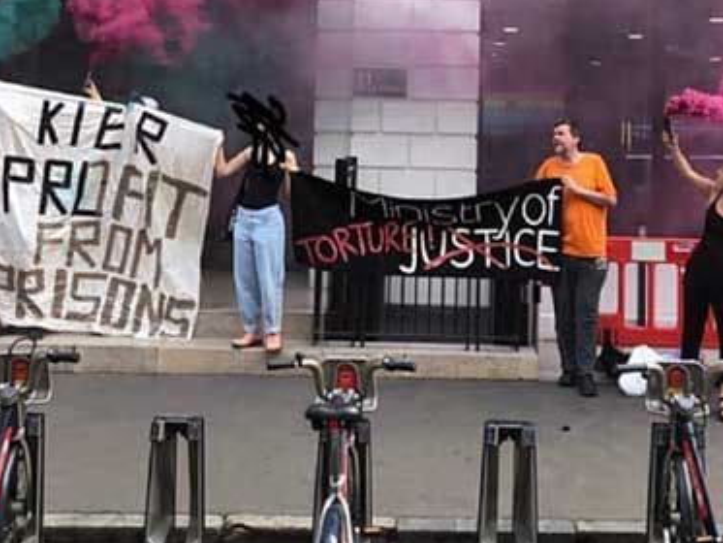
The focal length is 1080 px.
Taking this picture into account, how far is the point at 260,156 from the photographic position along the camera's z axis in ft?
27.1

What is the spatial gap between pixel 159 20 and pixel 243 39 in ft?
3.29

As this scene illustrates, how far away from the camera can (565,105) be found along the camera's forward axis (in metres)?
10.7

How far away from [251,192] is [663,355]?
3.43 meters

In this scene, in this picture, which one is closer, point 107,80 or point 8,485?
point 8,485

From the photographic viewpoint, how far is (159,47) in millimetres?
9712

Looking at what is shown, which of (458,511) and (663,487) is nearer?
(663,487)

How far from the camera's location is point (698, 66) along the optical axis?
1048 cm

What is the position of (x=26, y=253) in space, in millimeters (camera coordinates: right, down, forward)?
(-2664, -151, 8775)

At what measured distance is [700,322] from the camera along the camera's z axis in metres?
7.58

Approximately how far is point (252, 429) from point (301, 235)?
84.5 inches

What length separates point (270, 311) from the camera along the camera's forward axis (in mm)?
8433

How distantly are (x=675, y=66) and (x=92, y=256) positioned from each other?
231 inches

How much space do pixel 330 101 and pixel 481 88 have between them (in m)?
1.50

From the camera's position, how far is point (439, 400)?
25.9ft

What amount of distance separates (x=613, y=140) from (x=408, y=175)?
213 cm

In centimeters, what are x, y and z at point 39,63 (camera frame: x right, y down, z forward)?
(-350, -228, 1191)

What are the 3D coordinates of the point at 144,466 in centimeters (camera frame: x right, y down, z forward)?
(-123, 111, 629)

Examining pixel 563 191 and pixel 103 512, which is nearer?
pixel 103 512

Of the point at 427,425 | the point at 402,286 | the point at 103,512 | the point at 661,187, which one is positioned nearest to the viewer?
the point at 103,512

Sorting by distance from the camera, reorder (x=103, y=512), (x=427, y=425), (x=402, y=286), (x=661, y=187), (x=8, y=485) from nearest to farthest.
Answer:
(x=8, y=485), (x=103, y=512), (x=427, y=425), (x=402, y=286), (x=661, y=187)

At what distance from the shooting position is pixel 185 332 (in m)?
8.92

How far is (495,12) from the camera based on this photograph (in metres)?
10.6
